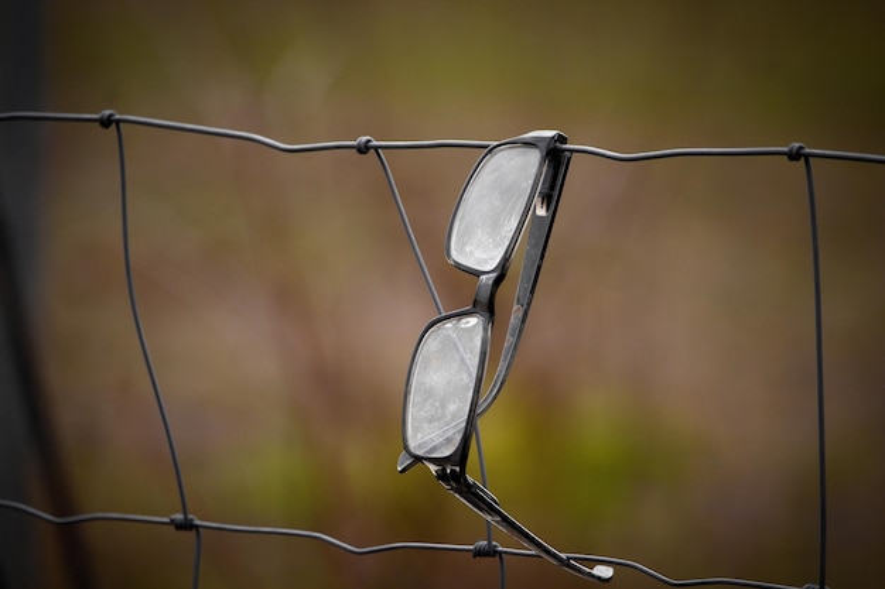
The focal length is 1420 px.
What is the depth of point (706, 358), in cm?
82.6
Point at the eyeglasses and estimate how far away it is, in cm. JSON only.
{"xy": [470, 326], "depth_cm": 51.2}
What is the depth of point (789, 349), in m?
0.81
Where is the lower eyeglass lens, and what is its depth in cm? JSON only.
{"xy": [443, 386], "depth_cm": 51.6}
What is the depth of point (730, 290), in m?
0.82
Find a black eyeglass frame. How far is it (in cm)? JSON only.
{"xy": [487, 314], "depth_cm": 50.6}
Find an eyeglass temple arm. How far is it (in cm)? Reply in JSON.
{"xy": [530, 267], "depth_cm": 56.5}
